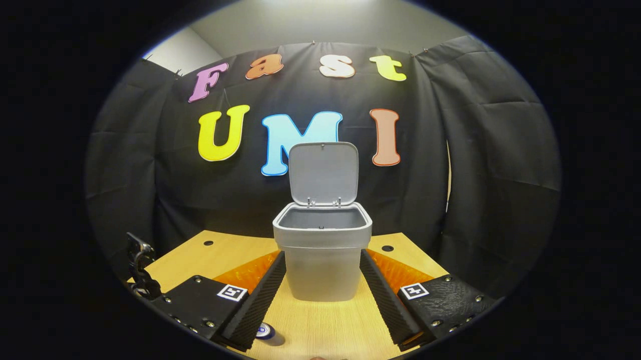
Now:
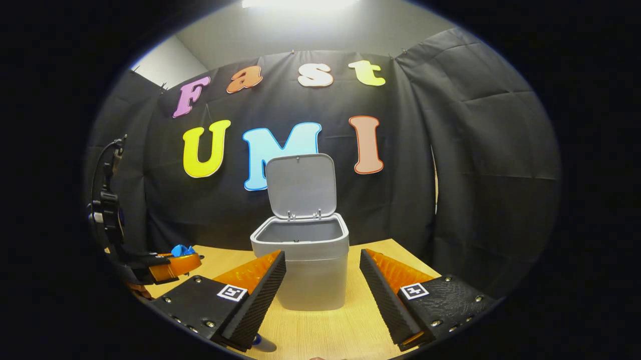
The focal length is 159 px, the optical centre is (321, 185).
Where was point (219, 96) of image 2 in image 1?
[237, 82]
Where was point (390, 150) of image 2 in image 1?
[408, 145]
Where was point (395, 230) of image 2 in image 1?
[406, 224]
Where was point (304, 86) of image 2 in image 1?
[326, 76]
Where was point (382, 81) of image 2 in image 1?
[403, 77]
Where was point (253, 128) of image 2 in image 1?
[273, 114]
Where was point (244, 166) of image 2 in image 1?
[262, 151]
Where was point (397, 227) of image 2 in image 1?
[409, 221]
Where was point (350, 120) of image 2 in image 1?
[371, 112]
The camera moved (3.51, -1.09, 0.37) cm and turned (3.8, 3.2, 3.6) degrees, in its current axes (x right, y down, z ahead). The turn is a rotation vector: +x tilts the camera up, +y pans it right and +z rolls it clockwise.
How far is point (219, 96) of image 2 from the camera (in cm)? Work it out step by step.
Same point in image 1: (237, 82)
Lens distortion: too large to triangulate
Depth by eye ≈ 60.2 cm
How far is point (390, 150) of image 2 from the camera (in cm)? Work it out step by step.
Same point in image 1: (408, 145)
Lens distortion: too large to triangulate
Depth by eye ≈ 70.0 cm
